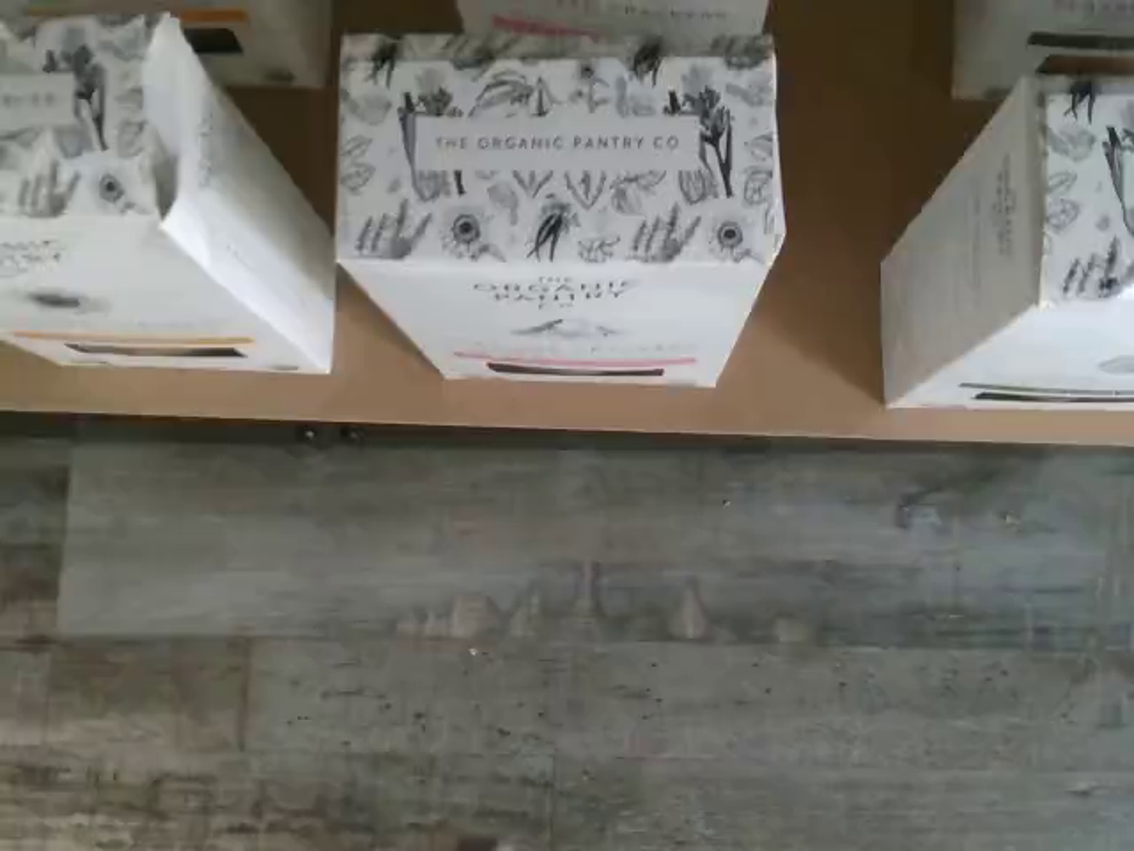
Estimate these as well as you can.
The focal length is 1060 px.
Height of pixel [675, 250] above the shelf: 18.2 cm
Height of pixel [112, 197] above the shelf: 18.4 cm
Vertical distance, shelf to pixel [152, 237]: 17.0 cm
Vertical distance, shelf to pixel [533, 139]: 18.5 cm
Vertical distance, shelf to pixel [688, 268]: 17.8 cm
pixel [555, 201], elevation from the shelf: 18.3 cm
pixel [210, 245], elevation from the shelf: 14.9 cm
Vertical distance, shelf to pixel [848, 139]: 0.0 cm
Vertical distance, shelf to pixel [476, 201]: 18.3 cm
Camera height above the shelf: 46.0 cm
